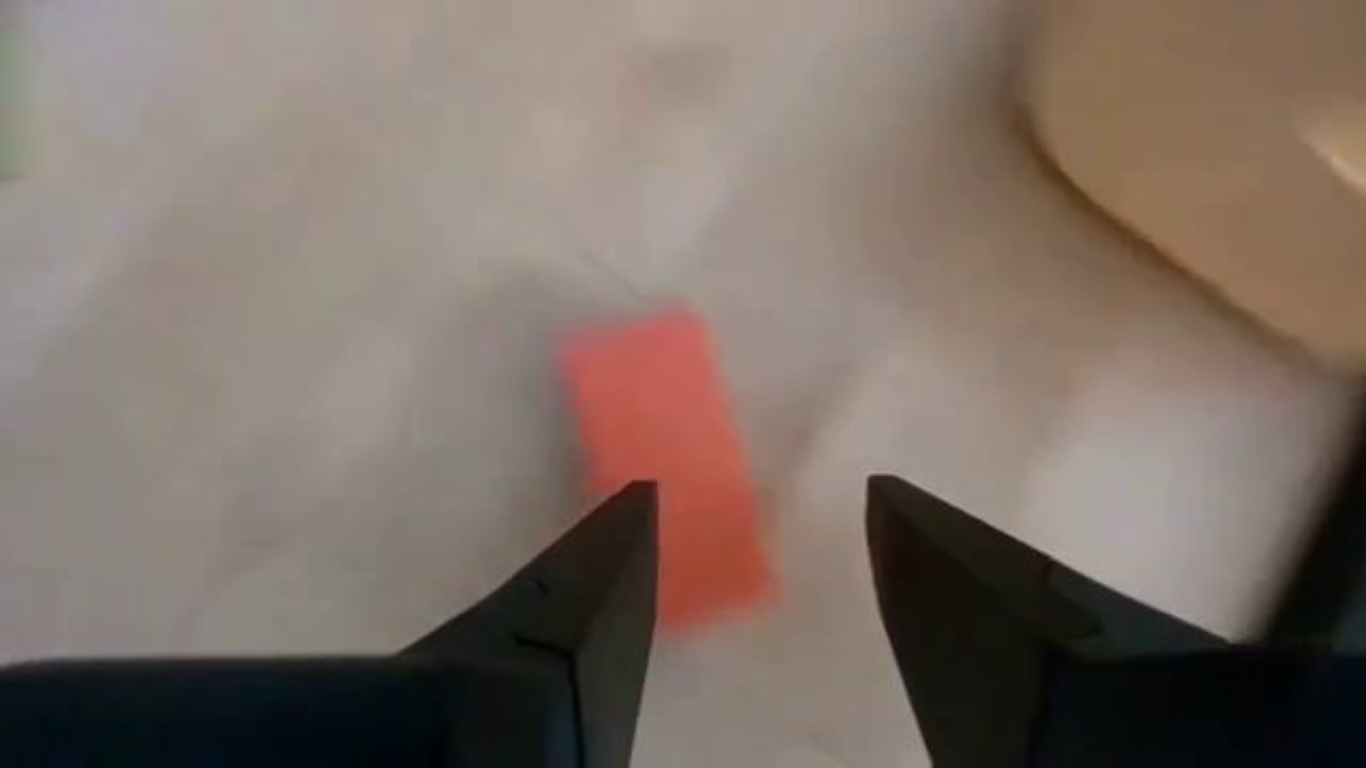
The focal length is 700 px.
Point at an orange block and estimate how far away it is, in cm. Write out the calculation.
Pixel: (656, 427)
Edge pixels: (624, 325), (711, 620)
Span in the image = √((711 - 624)² + (620 - 325)²) = 308 px
True span ≈ 5.8 cm
Depth = focal length · true span / span in the image = 700 · 5.8 / 308 = 13.2 cm
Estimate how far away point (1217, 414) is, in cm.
16.7
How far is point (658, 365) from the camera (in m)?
0.134
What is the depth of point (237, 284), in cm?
13.8
